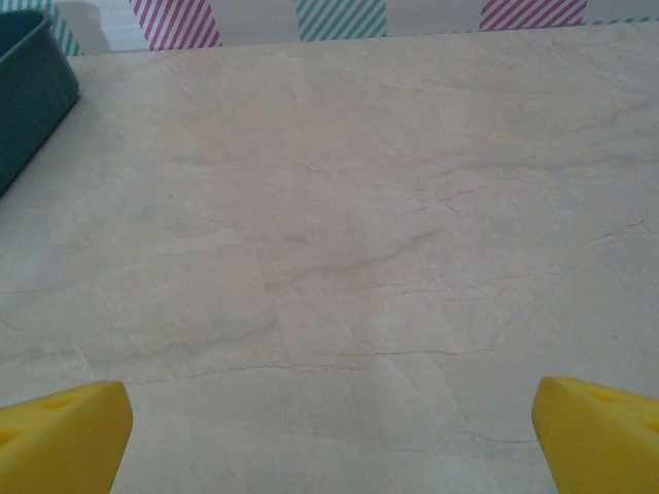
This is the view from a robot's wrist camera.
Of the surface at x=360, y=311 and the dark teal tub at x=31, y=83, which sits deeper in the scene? Farther: the dark teal tub at x=31, y=83
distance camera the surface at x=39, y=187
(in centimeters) Close to 29 cm.
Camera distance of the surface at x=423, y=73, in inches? I'd say 13 in.
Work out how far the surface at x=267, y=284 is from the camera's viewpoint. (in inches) 8 in or so.
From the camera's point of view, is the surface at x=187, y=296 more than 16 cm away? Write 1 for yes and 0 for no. 1
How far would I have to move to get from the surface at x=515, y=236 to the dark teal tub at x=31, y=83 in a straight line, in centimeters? I'd say 36 cm.
